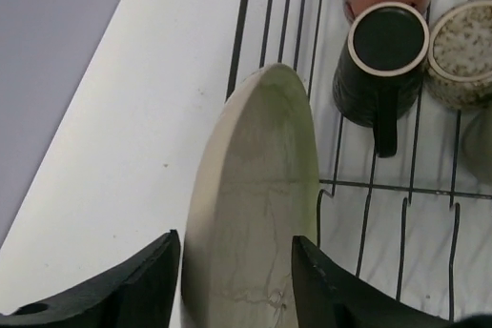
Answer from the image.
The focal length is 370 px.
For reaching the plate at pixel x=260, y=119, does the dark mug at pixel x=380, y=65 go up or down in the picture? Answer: Down.
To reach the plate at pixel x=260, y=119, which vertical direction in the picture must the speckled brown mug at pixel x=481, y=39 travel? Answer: Down.
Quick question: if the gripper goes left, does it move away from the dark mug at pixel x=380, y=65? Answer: Yes.
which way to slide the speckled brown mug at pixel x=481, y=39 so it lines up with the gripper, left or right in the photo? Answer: Left.
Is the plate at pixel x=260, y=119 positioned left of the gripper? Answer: No.
